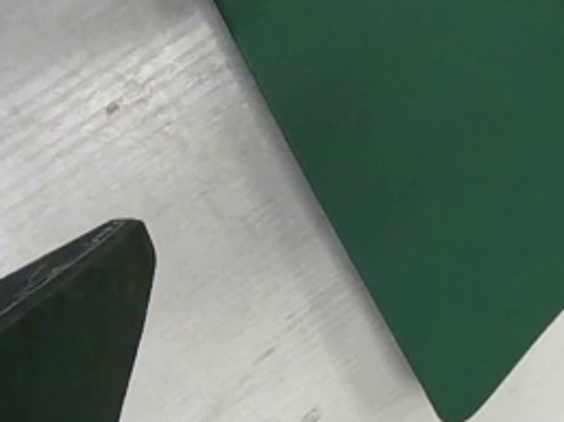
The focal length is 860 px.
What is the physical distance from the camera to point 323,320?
0.899 feet

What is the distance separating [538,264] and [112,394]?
19.8 centimetres

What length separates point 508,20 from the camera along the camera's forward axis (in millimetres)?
248

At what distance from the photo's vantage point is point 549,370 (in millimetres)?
330

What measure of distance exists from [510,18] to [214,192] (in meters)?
0.102

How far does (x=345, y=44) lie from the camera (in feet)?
0.758

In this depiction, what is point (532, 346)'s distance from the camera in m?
0.320

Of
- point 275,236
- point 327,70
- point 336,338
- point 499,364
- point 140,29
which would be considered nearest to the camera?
point 140,29

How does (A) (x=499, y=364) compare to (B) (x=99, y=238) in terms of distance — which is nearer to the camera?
(B) (x=99, y=238)

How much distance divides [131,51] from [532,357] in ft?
0.644

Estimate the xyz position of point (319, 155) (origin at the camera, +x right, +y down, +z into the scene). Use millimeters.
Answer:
(11, -16, 242)

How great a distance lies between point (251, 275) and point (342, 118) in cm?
5.4

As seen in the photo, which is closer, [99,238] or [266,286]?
[99,238]

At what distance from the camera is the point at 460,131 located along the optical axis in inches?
10.20

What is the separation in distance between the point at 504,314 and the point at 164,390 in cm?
12.0

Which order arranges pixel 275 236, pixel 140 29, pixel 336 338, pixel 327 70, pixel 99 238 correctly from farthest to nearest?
pixel 336 338 > pixel 275 236 > pixel 327 70 > pixel 140 29 > pixel 99 238

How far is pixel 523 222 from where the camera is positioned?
0.286m

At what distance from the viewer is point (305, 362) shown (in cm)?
27.9

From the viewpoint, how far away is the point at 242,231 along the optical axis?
9.77 inches

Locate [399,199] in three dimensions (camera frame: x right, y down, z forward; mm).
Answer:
(36, -4, 260)

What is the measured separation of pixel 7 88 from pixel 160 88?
0.036 m

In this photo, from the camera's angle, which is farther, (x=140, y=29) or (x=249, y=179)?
(x=249, y=179)

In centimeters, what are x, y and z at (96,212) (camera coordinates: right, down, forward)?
(-4.7, 0.0, 22.9)
